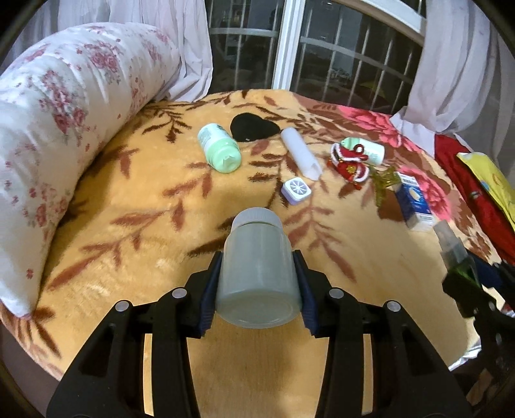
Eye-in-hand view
Swinging the camera right or left would put the red ornament farther from the centre of view. Which is it?
left
Starting at the camera, which would the arm touch after the shorter straight move, the pale grey plastic jar or the green bottle near (220, 151)?
the pale grey plastic jar
In standard image pixel coordinates, would the check x(the red ornament) > x(the pale grey plastic jar) pass?
yes
Does the red ornament fail to be nearer the lens than the pale grey plastic jar?
yes
In a mirror-image copy of this photo, is the white tube to the left or right of the green bottle near (220, 151)?
left
Pulling a blind down over this picture from the top, which disappears first: the red ornament or the pale grey plastic jar?
the red ornament
